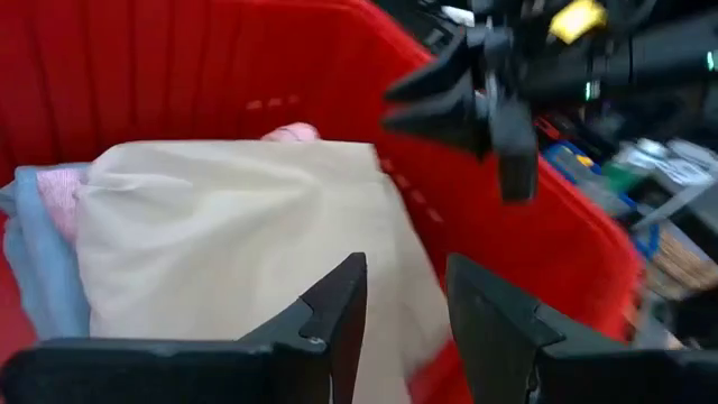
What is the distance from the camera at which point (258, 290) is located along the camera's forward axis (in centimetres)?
26.4

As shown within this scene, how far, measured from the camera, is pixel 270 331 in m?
0.061

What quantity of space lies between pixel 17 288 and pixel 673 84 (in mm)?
486

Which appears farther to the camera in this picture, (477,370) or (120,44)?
(120,44)

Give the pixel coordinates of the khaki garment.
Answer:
[224,235]

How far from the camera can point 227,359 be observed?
0.115 feet

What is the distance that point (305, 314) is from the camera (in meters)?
0.067

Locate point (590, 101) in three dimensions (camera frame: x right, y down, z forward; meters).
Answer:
(0.136, -0.062, 0.214)

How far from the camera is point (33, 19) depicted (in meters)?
0.248

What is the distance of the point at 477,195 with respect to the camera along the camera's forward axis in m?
0.405

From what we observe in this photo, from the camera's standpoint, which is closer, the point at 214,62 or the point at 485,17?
the point at 485,17

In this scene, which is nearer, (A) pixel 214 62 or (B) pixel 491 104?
(B) pixel 491 104

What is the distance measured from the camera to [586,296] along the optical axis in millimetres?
327

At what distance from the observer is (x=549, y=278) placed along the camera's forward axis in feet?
1.220

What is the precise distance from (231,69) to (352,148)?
15.7 centimetres

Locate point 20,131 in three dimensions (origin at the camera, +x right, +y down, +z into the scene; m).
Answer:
(-0.279, -0.060, 0.294)

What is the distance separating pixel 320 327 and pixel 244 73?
0.386m

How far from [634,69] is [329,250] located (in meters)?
0.231
